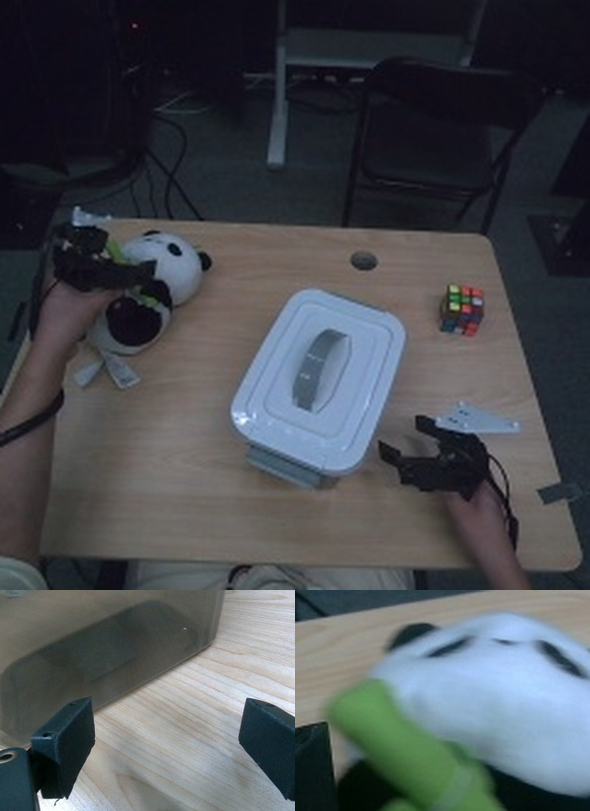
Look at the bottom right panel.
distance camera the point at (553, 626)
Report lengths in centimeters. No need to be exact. 32 centimeters
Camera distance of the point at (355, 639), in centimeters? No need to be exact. 32 centimeters
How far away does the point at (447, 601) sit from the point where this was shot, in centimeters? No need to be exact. 34 centimeters
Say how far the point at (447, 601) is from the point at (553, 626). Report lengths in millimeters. 90 millimeters
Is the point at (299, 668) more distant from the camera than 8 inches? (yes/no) Yes
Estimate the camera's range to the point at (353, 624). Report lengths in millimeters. 330 millimeters
